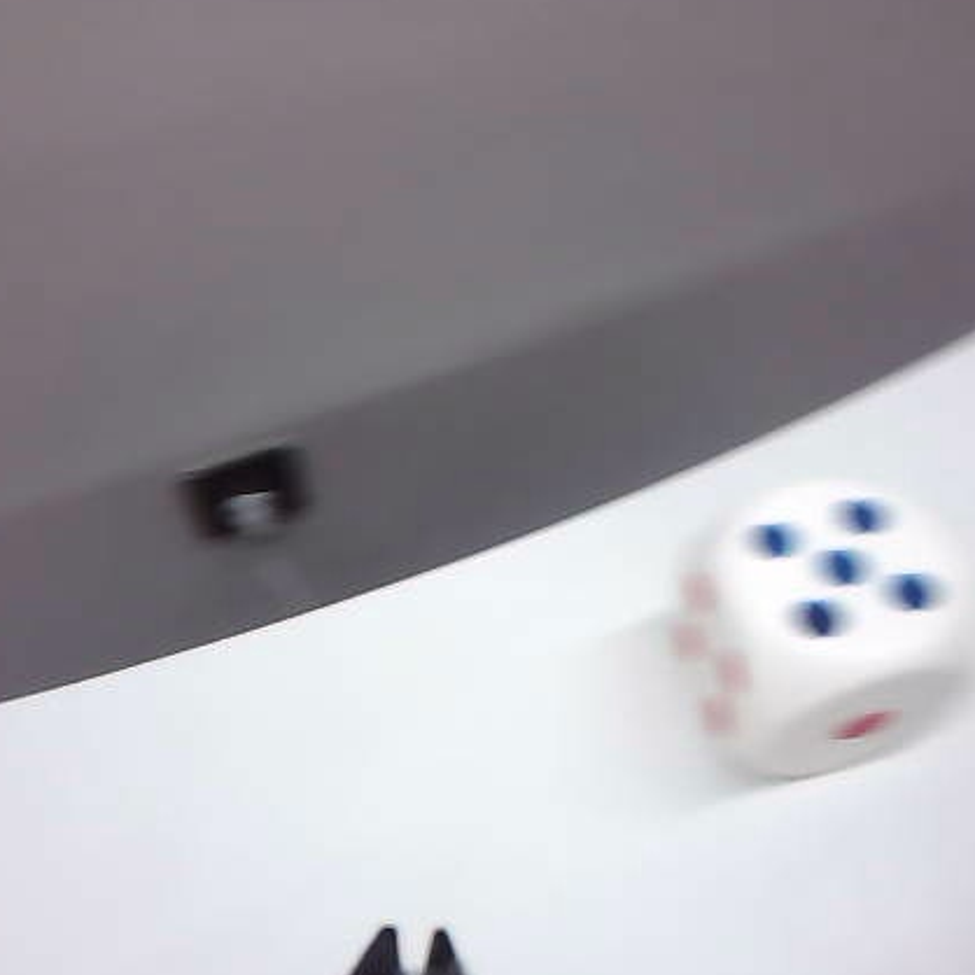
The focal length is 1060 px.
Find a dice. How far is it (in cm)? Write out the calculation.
Pixel: (822, 630)
Endpoints: (698, 671), (967, 570)
Size in the image = √((967 - 698)² + (671 - 570)²) = 287 px
Real size ≈ 10.5 cm
Depth = focal length · real size / size in the image = 1060 · 10.5 / 287 = 38.8 cm
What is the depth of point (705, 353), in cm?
100.5
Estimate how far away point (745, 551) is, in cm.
38.0
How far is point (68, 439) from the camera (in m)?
0.77
